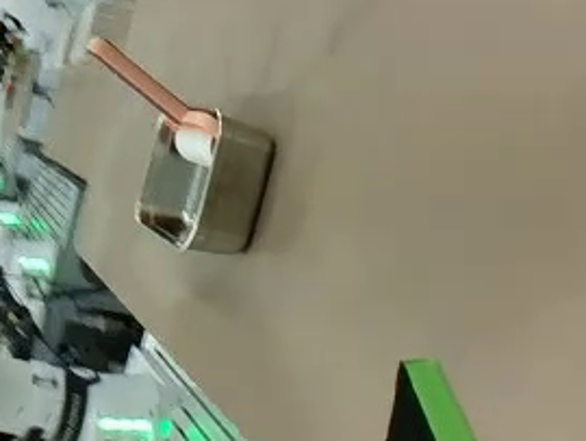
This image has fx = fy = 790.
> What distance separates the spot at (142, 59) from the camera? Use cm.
I'd estimate 113.9 cm.
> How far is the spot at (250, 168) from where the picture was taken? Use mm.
It's 651 mm away.
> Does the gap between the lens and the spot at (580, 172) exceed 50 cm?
nope
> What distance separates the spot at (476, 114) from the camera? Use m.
Approximately 0.447 m.
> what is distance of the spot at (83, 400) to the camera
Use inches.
Maybe 43.0 in.
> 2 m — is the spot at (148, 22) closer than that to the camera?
yep
